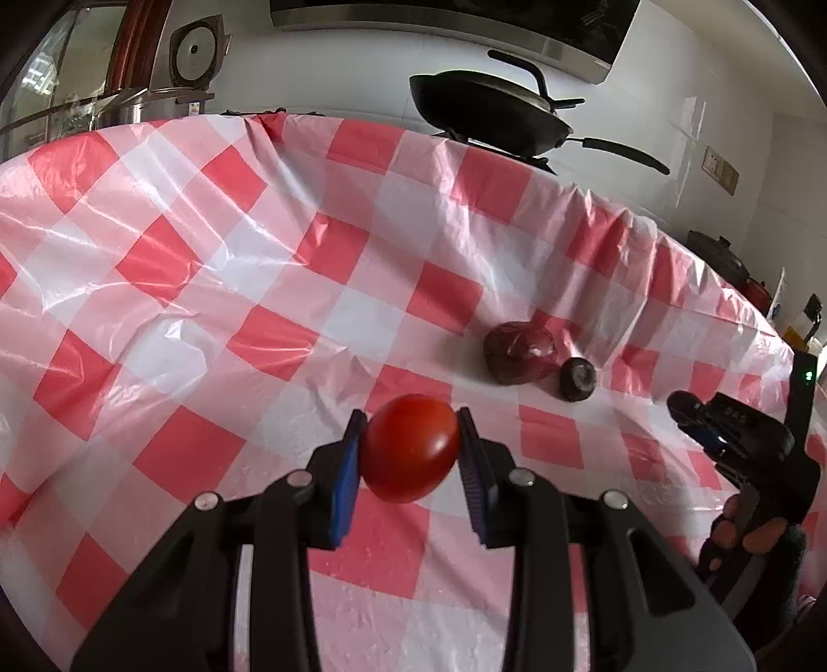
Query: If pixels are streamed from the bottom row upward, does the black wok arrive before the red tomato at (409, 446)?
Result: No.
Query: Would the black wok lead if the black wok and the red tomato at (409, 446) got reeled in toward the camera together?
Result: No.
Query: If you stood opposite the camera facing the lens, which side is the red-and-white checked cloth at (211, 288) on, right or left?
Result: Right.
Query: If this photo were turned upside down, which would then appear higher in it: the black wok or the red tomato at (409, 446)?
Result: The red tomato.
